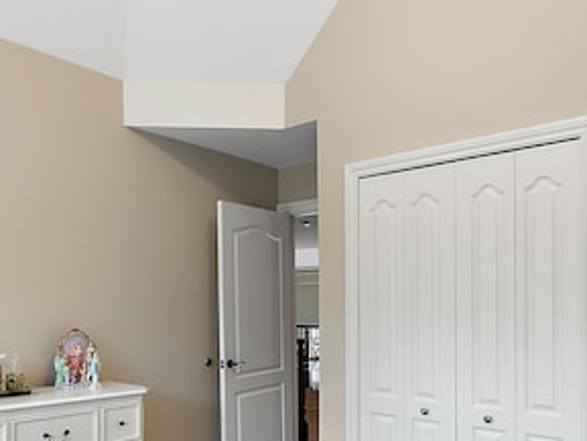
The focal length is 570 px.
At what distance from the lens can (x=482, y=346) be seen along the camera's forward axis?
260 centimetres

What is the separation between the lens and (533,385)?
2.42 m

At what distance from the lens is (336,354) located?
314 centimetres

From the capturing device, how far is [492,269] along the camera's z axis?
2.61 m

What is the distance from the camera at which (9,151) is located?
3.14 m

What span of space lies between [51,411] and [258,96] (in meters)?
2.16

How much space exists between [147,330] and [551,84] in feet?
8.78

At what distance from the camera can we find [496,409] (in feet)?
8.24

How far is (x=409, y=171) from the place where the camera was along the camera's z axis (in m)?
2.98

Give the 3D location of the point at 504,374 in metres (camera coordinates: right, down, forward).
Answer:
(0.97, 0.71, 2.51)

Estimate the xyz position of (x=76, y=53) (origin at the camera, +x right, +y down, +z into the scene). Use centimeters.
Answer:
(-125, -93, 345)

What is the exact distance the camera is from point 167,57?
362 cm

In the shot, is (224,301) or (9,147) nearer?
(9,147)

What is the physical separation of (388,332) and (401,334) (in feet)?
0.24

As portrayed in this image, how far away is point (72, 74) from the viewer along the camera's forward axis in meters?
3.48

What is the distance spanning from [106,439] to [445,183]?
2.16m

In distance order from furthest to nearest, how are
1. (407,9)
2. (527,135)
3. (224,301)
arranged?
(224,301), (407,9), (527,135)

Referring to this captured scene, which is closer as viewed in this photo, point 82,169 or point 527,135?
point 527,135

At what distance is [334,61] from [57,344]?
2239 millimetres

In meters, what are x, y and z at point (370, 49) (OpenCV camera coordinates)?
(0.42, -0.90, 3.21)

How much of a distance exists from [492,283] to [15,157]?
2562mm

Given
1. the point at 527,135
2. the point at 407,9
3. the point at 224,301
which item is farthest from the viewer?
the point at 224,301
